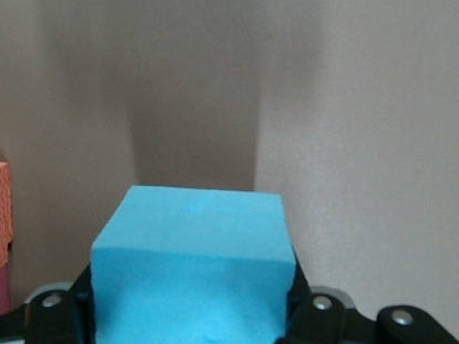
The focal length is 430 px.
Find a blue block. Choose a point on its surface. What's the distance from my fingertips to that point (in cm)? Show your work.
Where the fingertips would meet: pixel (198, 276), depth ≈ 16.4 cm
Blue block: pixel (193, 265), depth ≈ 11.9 cm
Ahead = object depth - fingertip depth = 11.9 - 16.4 = -4.5 cm
Right of the fingertips ≈ 0.2 cm
Down from the fingertips ≈ -2.0 cm
Straight-line distance = √(ahead² + right² + down²) = √((-4.5)² + 0.2² + (-2.0)²) = 4.9 cm
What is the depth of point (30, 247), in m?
0.252
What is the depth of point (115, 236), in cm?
12.5
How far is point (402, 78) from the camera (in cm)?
22.1
